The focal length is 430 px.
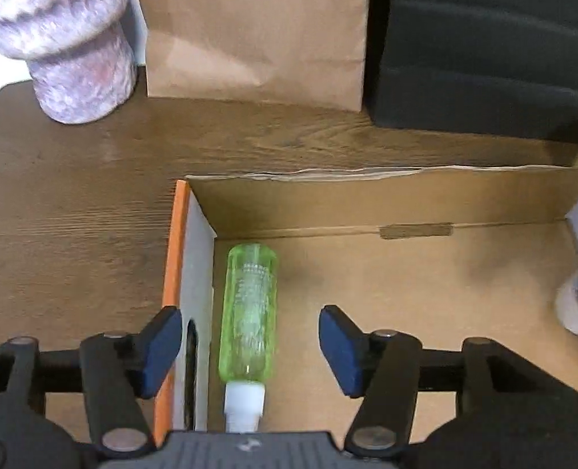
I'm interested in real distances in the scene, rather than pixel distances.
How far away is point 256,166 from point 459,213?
167 millimetres

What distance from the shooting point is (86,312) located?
0.277 metres

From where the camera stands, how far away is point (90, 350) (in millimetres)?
91

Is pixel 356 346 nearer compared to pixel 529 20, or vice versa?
pixel 356 346

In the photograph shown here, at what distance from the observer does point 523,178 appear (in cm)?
27.1

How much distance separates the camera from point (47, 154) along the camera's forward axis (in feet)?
1.169

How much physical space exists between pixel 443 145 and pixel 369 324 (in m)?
0.188

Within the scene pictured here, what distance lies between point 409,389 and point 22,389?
78 mm

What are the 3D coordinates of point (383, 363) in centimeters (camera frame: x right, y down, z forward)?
(2.2, 2.9, 9.2)

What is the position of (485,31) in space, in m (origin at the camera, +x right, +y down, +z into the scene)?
(0.162, -0.159, 0.289)

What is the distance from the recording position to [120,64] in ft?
1.191

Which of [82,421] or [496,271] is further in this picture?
[496,271]

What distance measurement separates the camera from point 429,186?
0.903 feet

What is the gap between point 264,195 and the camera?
0.271 m

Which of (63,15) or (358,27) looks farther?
(358,27)

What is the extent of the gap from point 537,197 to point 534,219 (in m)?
0.032

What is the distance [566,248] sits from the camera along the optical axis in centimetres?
30.7

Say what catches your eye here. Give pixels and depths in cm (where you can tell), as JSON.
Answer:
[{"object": "mottled purple vase", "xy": [53, 1], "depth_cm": 25.4}, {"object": "open cardboard box", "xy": [396, 195], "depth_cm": 28.1}, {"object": "green clear bottle", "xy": [249, 315]}]
